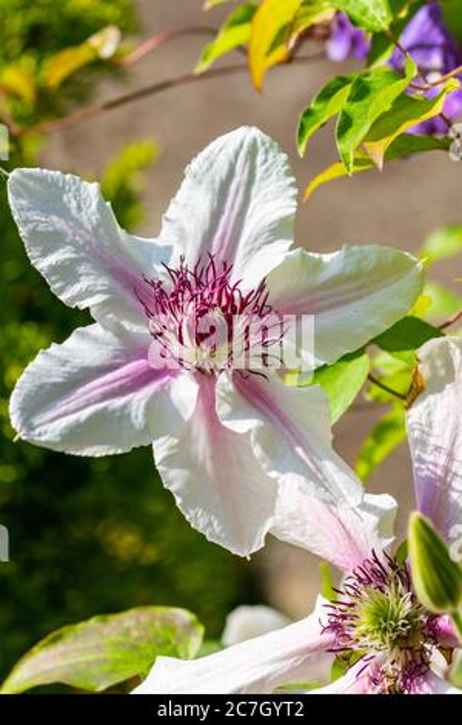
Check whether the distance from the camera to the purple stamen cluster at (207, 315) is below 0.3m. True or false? false
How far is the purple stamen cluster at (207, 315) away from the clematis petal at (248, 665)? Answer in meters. about 0.106m
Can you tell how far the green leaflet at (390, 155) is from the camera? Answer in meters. about 0.672m
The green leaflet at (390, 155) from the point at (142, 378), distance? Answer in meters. about 0.130m
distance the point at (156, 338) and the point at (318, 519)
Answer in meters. about 0.077m
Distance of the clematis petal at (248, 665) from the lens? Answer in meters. about 0.601m
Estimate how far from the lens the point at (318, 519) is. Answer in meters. about 0.630m
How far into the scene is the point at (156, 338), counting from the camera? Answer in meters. about 0.613m
